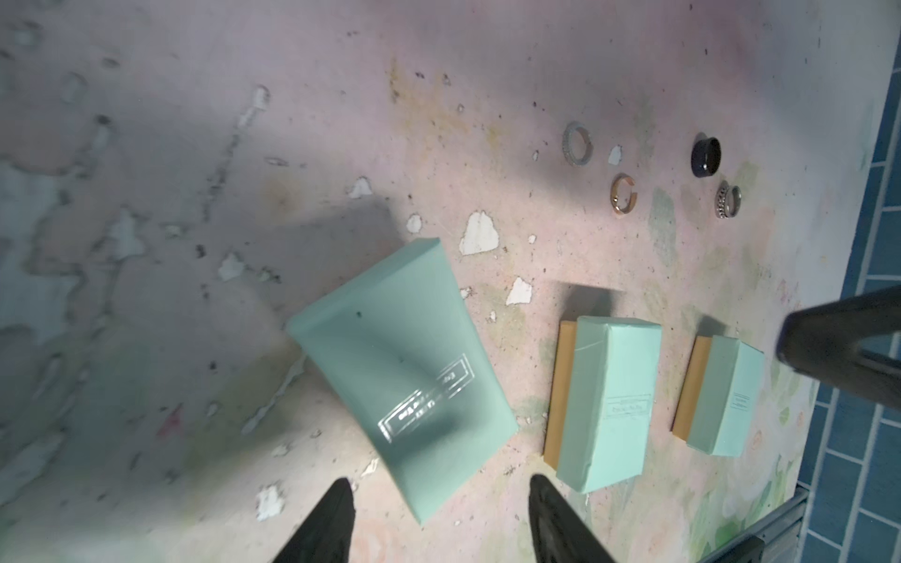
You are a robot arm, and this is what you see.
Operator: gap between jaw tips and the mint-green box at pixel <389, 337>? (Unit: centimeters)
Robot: 4.3 cm.
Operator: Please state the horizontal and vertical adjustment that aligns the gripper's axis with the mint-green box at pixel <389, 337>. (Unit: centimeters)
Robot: 1.5 cm to the left / 3.7 cm up.
